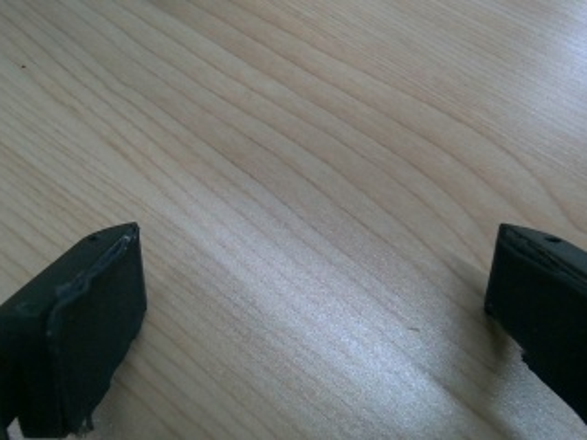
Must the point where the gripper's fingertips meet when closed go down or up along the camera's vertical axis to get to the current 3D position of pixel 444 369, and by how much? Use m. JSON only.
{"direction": "down", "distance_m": 0.029}

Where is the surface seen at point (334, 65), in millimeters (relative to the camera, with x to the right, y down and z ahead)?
(14, -55, 141)

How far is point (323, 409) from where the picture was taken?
9.0 cm

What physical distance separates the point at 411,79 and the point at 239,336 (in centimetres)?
10.3

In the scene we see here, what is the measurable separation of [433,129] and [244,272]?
0.248 ft

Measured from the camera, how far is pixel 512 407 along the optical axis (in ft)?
0.300

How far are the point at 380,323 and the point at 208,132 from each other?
0.253ft

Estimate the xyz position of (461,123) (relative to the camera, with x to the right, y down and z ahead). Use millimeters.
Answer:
(54, -31, 130)

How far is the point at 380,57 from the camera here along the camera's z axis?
0.471 feet

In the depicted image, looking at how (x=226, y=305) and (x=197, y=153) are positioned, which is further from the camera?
(x=197, y=153)

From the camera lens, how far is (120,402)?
89 millimetres

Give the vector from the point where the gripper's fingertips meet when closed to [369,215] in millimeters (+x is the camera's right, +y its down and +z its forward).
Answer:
(16, -8, 1)

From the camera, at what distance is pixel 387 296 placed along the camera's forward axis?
103 millimetres

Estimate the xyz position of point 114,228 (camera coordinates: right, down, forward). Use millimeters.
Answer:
(-37, 2, 81)

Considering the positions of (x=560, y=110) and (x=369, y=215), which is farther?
(x=560, y=110)

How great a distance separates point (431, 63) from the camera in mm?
143

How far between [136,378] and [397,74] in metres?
0.124

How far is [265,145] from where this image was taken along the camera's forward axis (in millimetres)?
124

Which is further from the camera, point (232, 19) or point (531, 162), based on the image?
point (232, 19)

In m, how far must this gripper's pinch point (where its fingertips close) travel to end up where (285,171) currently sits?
0.023

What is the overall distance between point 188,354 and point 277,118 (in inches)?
3.02

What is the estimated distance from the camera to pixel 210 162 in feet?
0.396

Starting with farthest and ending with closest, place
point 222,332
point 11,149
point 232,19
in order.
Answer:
point 232,19, point 11,149, point 222,332

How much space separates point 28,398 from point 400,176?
0.103 m

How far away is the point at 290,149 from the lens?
0.124 meters

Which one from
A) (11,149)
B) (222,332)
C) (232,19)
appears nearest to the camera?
(222,332)

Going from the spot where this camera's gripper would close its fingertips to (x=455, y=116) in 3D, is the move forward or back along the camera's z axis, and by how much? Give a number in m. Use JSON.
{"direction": "forward", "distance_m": 0.019}
